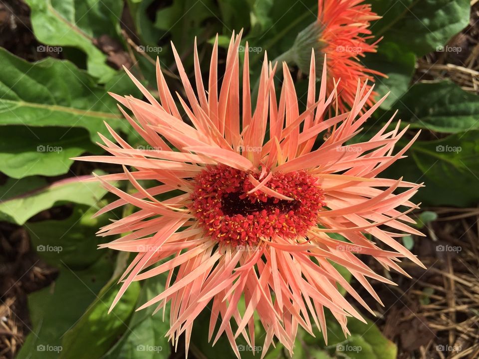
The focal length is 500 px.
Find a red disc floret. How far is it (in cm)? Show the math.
Pixel: (255, 207)
Edges: (191, 204), (324, 206)
Size in pixels = sqrt((324 - 191)^2 + (206 - 204)^2) = 133 px
Real size ≈ 4.2 cm
Distance = focal length * real size / size in pixels = 500 * 4.2 / 133 = 15.8 cm
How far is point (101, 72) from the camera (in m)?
0.218
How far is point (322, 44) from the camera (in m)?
0.173
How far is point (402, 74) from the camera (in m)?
0.217
